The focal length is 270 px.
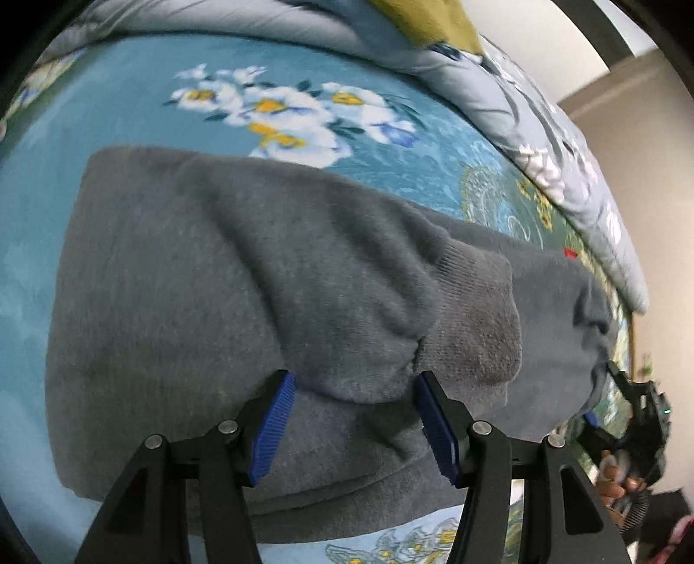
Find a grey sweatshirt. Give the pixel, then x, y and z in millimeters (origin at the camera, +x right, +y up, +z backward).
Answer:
[243, 278], at (-46, 11, -107)

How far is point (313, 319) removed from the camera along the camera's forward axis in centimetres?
10.8

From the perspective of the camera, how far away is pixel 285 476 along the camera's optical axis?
9.6cm

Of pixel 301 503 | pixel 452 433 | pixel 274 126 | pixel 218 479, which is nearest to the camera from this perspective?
pixel 218 479

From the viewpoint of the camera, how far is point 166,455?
0.054 metres

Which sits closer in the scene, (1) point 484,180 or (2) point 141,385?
(2) point 141,385

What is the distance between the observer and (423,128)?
7.64 inches

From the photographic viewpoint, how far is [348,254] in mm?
113

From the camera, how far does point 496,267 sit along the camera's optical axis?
0.128 meters

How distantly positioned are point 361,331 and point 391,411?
41 mm

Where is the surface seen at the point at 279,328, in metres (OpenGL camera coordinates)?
(-0.030, -0.010, -0.108)

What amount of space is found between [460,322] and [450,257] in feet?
0.103

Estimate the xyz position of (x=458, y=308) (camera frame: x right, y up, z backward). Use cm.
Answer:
(5.2, -0.2, -12.2)

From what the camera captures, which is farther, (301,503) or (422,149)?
(422,149)

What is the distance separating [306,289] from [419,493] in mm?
124

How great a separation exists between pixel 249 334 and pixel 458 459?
3.55 inches

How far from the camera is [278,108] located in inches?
5.60

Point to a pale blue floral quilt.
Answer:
(564, 143)

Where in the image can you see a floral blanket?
(130, 96)

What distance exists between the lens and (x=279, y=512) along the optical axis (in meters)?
0.095
